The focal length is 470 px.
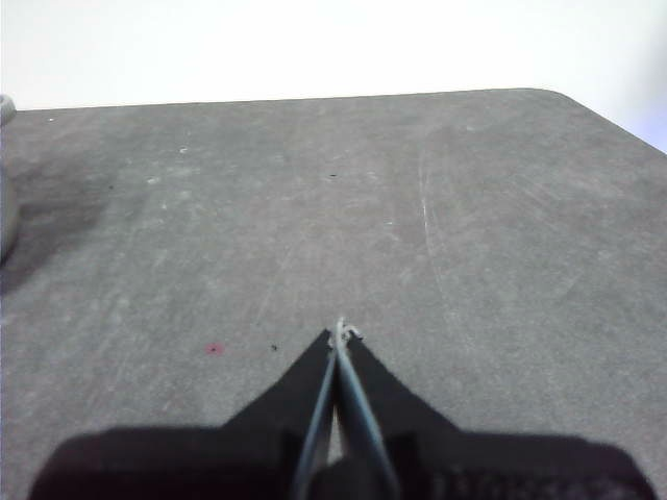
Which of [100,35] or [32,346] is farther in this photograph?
[100,35]

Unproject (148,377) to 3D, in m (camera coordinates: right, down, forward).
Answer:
(-0.111, 0.074, 0.272)

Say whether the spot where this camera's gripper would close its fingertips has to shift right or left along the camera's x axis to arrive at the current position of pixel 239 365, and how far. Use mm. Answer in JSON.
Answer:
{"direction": "left", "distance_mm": 61}

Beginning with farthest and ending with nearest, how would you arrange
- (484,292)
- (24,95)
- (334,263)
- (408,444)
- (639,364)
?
(24,95), (334,263), (484,292), (639,364), (408,444)

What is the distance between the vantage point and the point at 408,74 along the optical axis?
0.709 metres

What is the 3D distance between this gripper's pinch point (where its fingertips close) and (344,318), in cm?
17.9

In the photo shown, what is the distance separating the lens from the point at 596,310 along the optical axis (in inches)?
12.31

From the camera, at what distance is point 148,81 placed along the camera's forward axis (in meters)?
0.684

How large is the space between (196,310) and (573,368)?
23.8 cm

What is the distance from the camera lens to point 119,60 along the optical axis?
66.4 cm

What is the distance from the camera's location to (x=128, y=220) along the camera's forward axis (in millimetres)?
423

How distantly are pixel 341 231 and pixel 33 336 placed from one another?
23.1 cm

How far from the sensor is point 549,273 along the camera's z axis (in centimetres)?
34.7

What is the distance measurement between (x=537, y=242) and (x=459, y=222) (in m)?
0.065

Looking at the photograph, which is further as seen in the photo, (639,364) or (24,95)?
(24,95)

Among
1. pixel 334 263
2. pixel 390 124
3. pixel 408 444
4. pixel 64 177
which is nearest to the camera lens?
pixel 408 444

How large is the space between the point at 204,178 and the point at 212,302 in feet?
0.680

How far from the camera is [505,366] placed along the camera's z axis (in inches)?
10.84

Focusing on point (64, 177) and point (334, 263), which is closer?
point (334, 263)

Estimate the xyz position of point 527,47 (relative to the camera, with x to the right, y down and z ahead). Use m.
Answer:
(0.275, -0.298, 0.699)

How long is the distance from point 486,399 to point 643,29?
703 millimetres

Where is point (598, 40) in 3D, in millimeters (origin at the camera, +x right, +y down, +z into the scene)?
(381, -310, 699)

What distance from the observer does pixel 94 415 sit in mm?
251

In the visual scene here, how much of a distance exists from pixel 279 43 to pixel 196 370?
1.755 feet

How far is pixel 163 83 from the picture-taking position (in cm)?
68.7

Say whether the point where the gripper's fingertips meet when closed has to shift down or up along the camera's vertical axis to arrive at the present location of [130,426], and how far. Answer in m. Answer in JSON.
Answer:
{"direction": "down", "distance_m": 0.067}

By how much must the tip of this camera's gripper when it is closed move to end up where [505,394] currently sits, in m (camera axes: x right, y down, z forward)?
(0.090, 0.054, 0.125)
